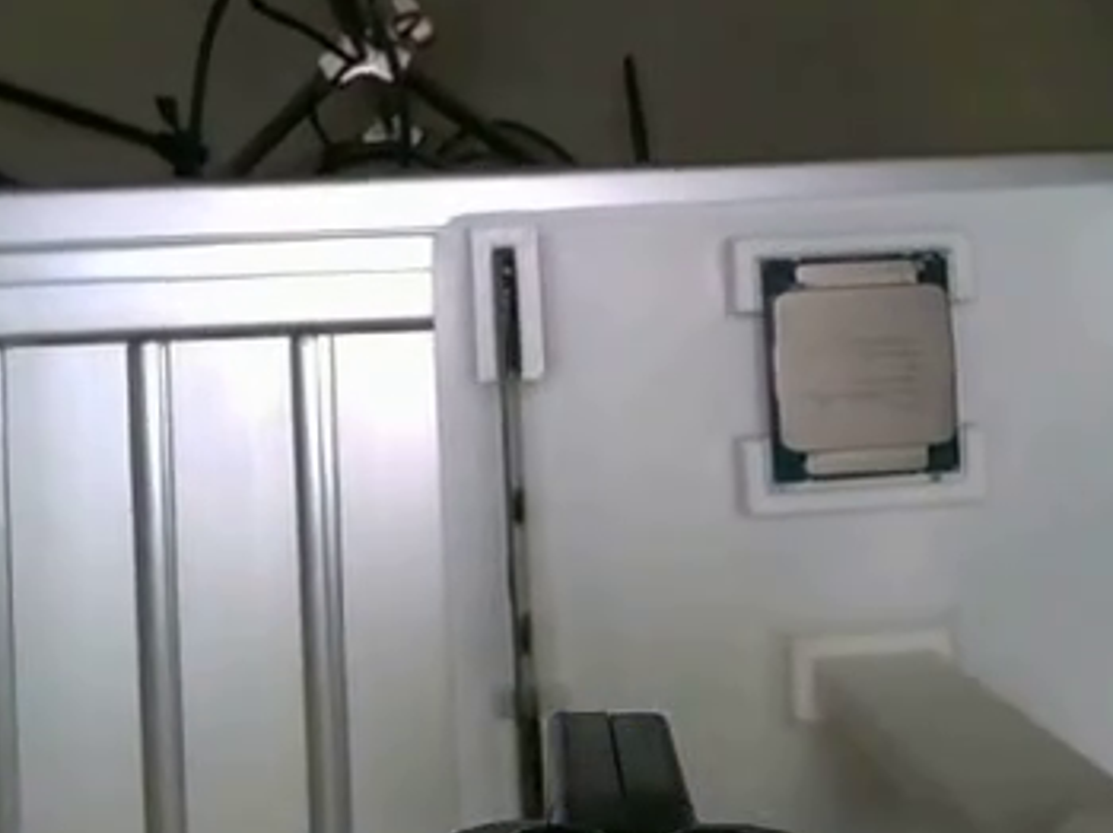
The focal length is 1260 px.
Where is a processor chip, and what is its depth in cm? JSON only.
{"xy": [863, 379], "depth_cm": 29.1}
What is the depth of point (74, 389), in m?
0.305
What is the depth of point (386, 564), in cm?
30.6
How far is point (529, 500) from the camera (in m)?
0.300
